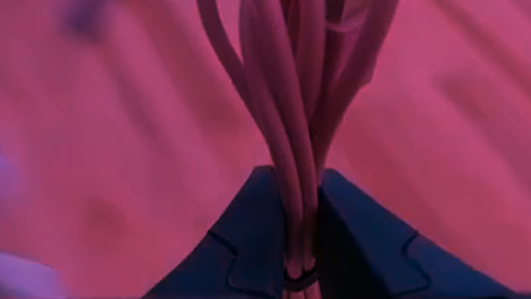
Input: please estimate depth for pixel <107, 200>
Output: Estimated at 44.9 centimetres.
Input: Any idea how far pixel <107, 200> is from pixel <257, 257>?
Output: ~40.5 centimetres
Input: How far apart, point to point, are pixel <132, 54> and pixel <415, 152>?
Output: About 26.9 centimetres.
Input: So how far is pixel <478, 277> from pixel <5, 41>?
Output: Roughly 56.0 centimetres in a straight line.
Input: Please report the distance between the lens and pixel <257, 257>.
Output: Roughly 6.9 centimetres from the viewpoint.
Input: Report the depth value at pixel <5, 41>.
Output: Depth: 52.0 centimetres.
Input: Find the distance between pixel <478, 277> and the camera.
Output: 6.4 centimetres, roughly.
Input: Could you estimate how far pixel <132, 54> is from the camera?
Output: Pixel <132, 54> sits about 47.4 centimetres away.
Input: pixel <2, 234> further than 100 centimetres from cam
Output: No.
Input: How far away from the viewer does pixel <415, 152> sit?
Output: Roughly 38.8 centimetres.
